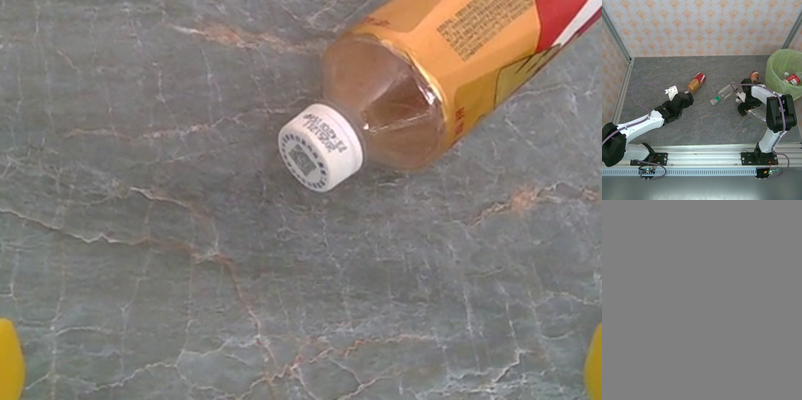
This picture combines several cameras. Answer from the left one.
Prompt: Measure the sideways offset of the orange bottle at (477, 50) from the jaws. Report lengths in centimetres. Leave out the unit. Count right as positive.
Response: 6.7

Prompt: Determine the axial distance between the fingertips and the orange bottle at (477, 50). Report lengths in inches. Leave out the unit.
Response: 5.8

